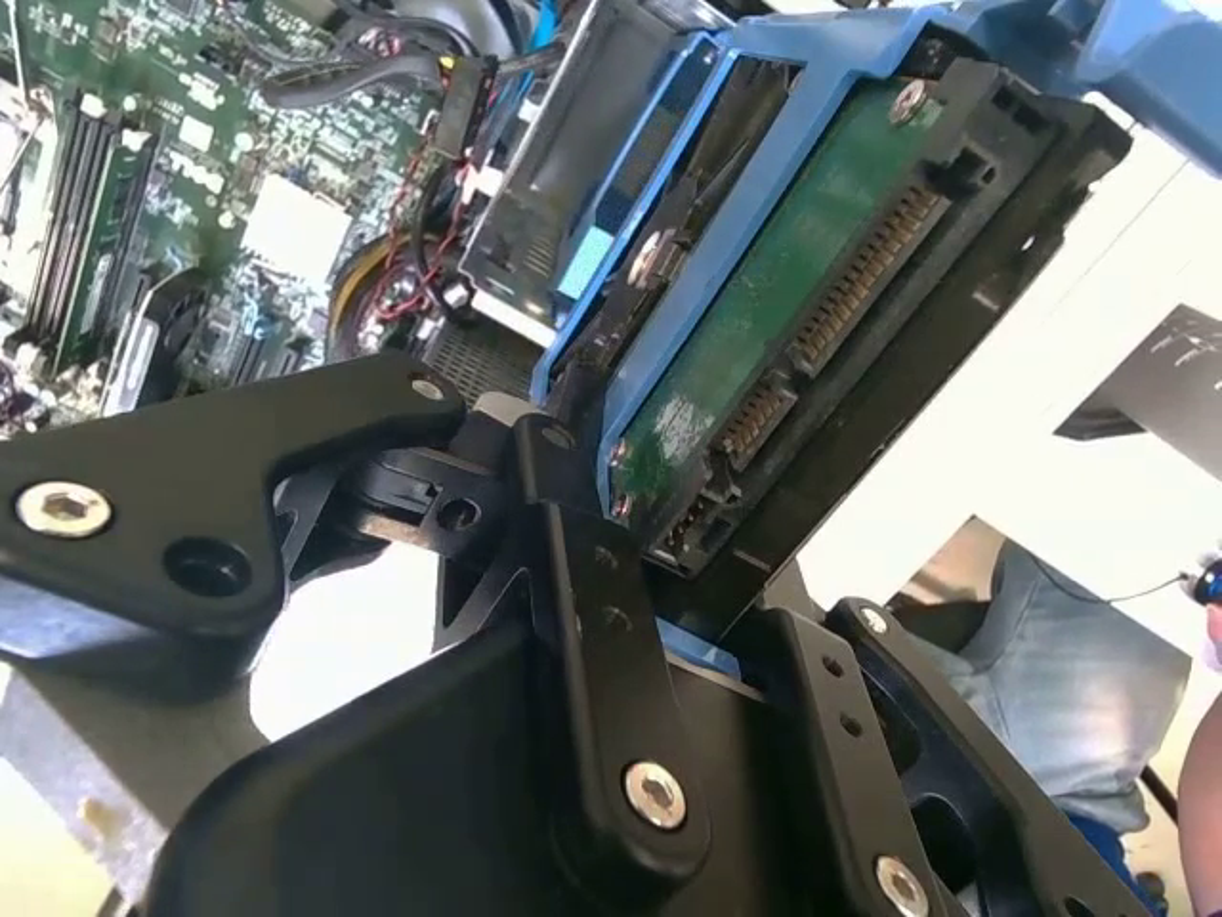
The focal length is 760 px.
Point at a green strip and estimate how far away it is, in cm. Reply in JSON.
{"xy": [863, 153], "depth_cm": 9.7}
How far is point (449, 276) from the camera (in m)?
0.344
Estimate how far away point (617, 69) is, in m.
0.364
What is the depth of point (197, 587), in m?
0.068
